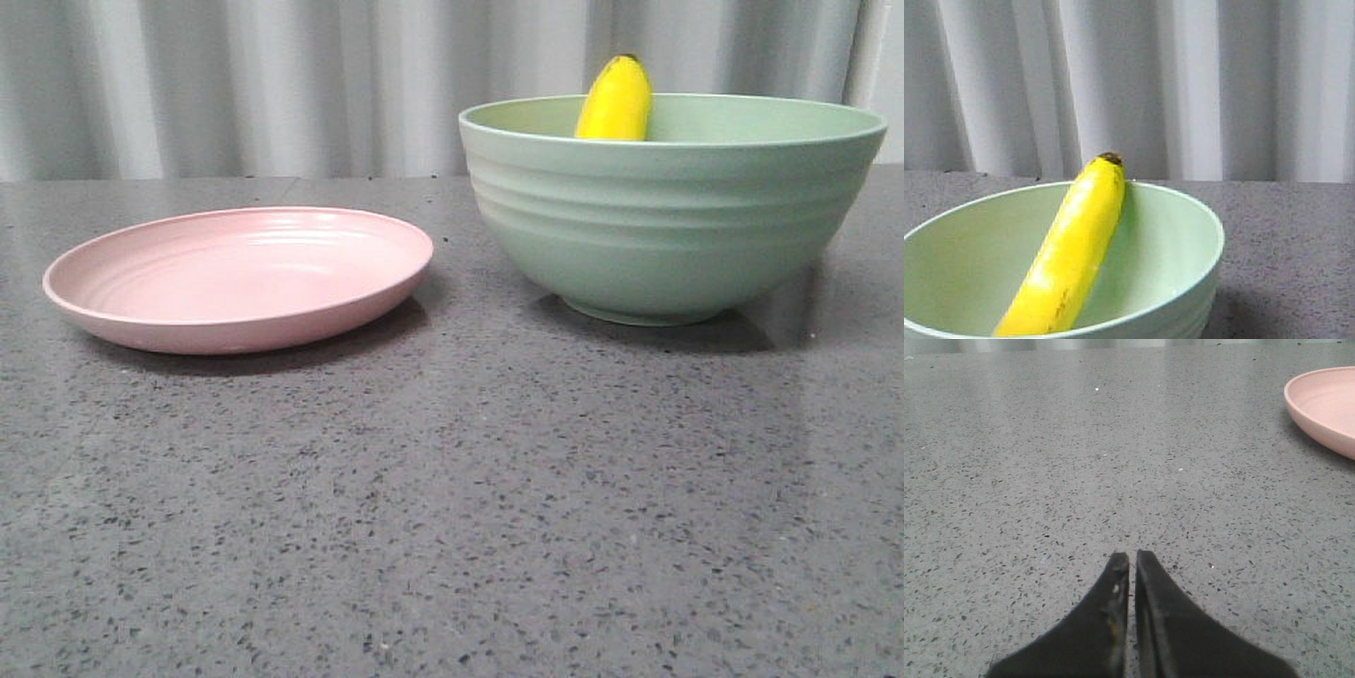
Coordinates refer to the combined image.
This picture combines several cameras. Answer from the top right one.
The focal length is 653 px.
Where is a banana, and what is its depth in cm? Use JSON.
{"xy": [1066, 251], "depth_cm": 42.2}
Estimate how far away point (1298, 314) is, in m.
0.474
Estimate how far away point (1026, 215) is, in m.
0.462
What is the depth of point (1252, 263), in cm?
54.7
